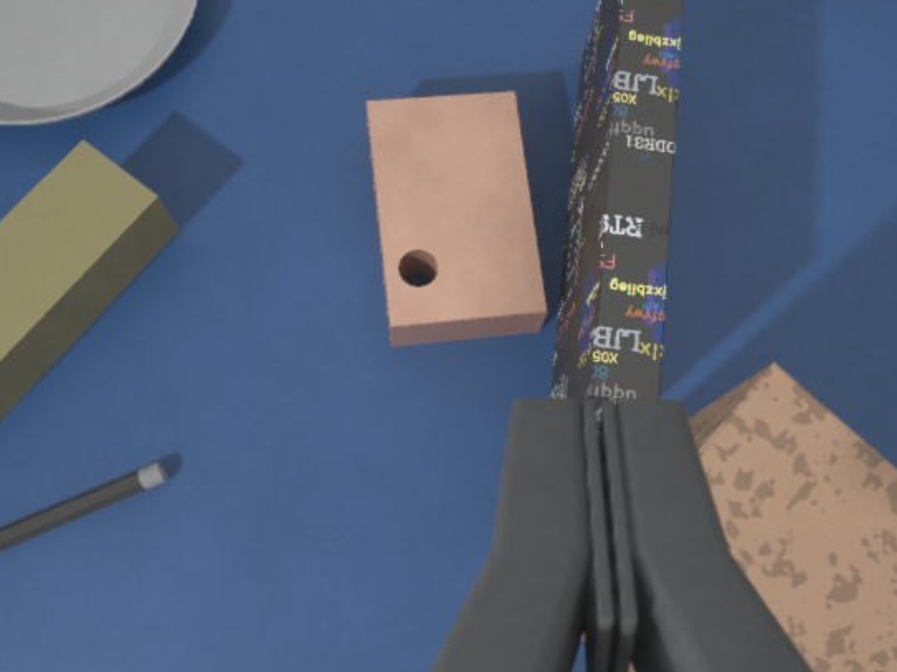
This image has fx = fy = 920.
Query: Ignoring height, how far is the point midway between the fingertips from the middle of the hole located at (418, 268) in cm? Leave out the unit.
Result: 11.6
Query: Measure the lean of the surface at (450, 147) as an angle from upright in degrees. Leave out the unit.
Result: 90
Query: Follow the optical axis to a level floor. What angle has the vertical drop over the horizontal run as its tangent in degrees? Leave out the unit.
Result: 74
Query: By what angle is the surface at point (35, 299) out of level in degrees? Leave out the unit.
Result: 0
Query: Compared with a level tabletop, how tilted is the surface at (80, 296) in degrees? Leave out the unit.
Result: 90
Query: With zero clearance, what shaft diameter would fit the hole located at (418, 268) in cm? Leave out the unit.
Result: 1.6
